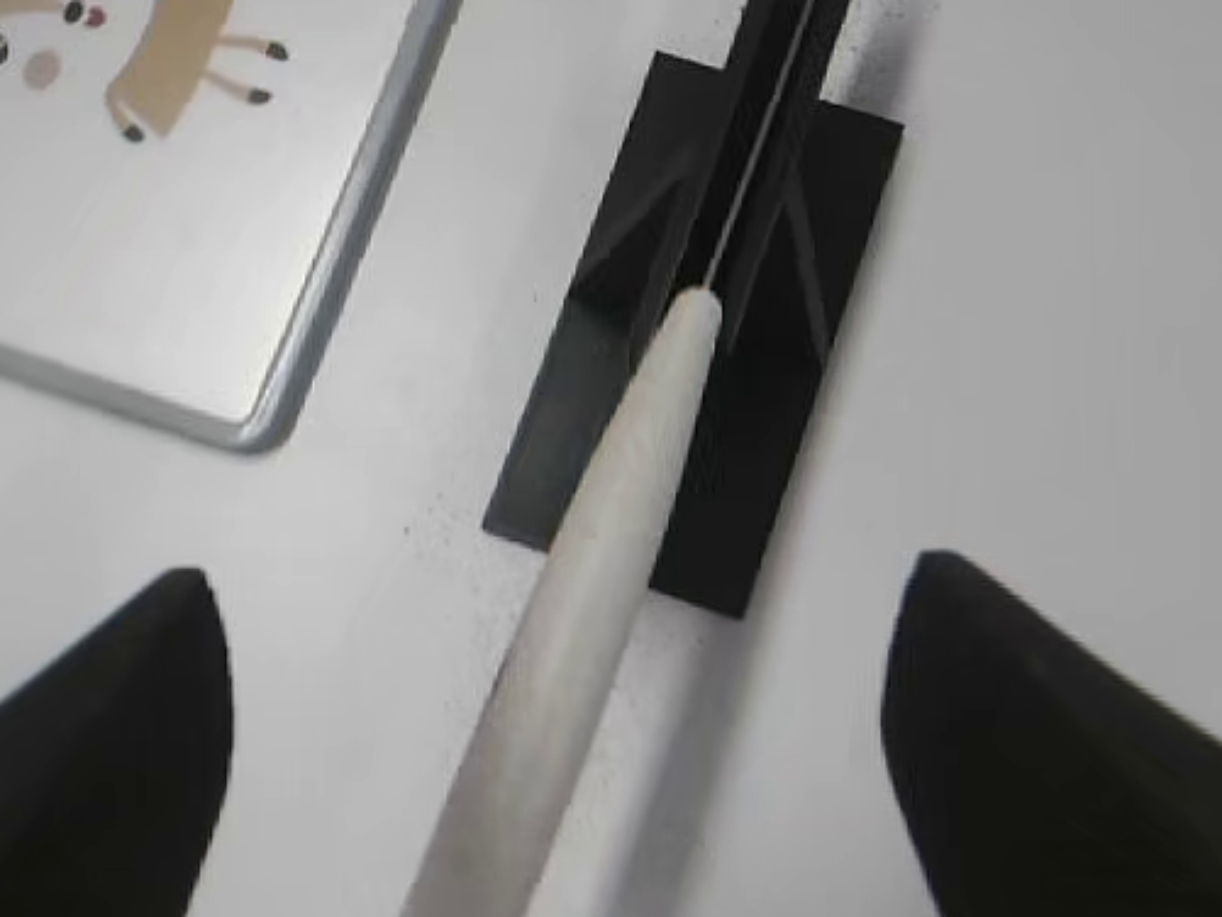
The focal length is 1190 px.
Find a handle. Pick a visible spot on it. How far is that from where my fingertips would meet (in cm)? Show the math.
Where the fingertips would meet: pixel (564, 659), depth ≈ 12.1 cm
Handle: pixel (571, 676), depth ≈ 19.0 cm
Forward = object depth − fingertip depth = 19.0 − 12.1 = 6.9 cm
Right of the fingertips ≈ 0.1 cm
Down from the fingertips ≈ 1.7 cm
Straight-line distance = √(forward² + right² + down²) = √(6.9² + 0.1² + 1.7²) = 7.1 cm
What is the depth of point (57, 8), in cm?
36.6
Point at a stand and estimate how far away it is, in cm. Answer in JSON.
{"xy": [767, 235], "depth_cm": 22.4}
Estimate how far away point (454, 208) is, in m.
0.358
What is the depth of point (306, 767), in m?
0.329
